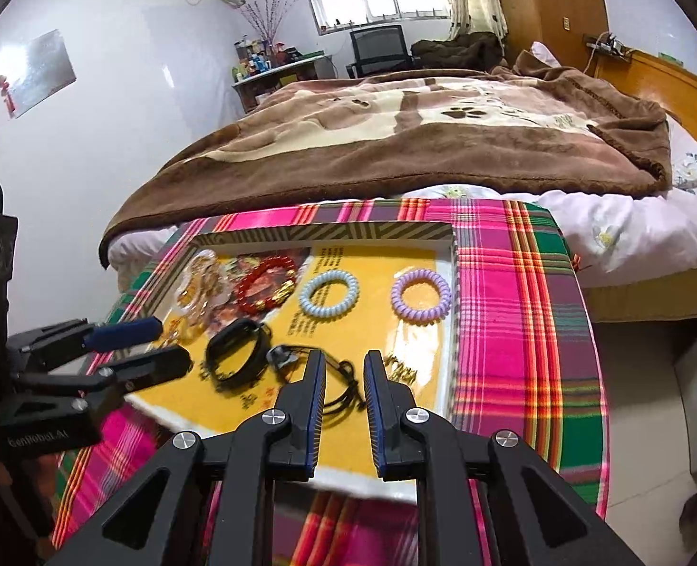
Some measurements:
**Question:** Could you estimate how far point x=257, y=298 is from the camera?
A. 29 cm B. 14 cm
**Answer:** A

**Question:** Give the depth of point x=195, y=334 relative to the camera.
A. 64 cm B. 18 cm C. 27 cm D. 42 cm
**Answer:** C

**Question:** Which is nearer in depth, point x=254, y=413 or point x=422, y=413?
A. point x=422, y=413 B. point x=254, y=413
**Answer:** A

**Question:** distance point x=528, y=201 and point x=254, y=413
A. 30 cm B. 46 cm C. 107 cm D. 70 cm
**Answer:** B

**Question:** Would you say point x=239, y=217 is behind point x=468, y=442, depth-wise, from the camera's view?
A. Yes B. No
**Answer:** A

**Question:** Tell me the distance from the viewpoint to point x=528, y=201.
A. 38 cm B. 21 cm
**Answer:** A

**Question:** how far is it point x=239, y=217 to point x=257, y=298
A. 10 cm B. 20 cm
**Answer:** B

